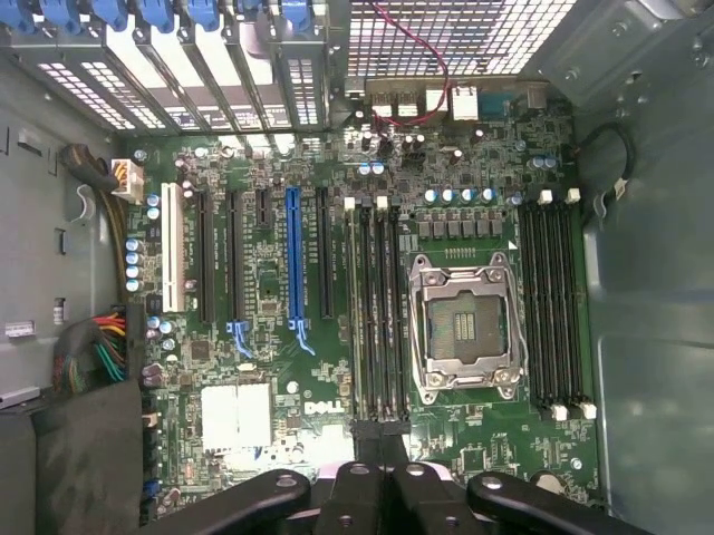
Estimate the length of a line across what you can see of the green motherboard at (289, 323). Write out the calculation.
True size ≈ 25.9 cm
Opposite edges: (150, 334), (530, 305)
Size in the image = √((530 − 150)² + (334 − 305)²) = 381 px
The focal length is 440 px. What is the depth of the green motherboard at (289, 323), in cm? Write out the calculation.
Depth = focal length × true size / size in the image = 440 × 25.9 / 381 = 29.9 cm
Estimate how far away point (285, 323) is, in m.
0.300
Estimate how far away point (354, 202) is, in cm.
28.9
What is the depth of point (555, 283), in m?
0.309
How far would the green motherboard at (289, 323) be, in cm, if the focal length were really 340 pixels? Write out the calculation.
Depth = focal length × true size / size in the image = 340 × 25.9 / 381 = 23.1 cm
